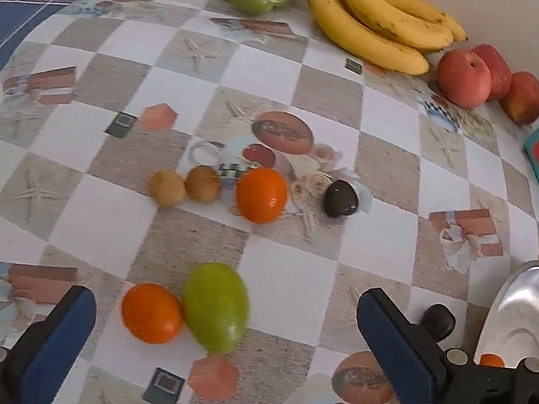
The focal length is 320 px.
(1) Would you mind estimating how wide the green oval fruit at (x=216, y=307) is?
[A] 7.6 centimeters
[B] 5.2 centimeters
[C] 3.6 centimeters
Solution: [C]
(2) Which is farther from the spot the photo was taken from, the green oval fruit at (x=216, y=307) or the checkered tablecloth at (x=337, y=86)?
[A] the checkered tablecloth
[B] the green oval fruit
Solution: [A]
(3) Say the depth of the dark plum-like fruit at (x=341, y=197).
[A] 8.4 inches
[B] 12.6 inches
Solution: [A]
